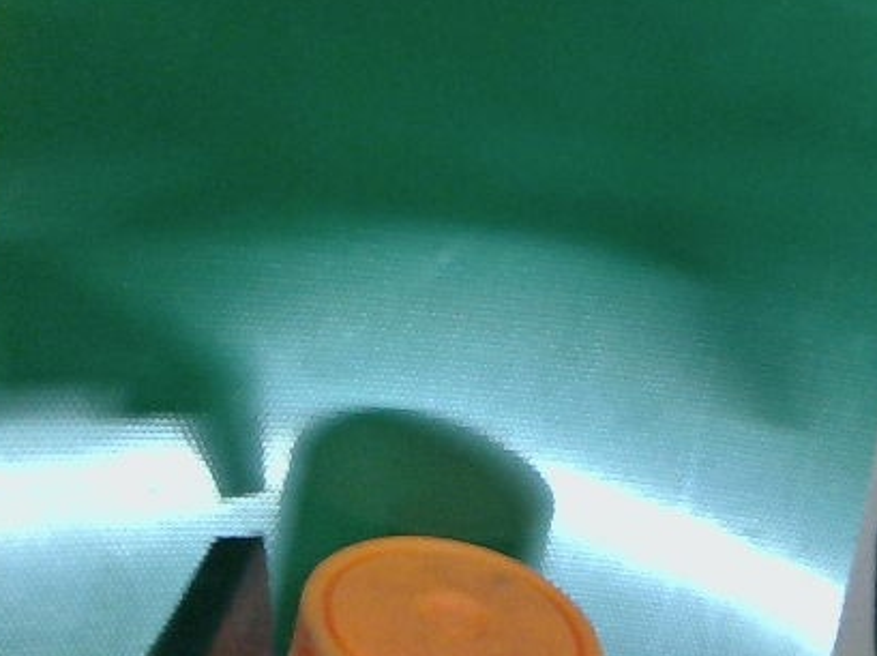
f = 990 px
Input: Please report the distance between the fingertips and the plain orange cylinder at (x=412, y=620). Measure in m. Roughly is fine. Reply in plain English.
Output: Distance from the claw tips to the plain orange cylinder at (x=412, y=620) is estimated at 0.03 m.
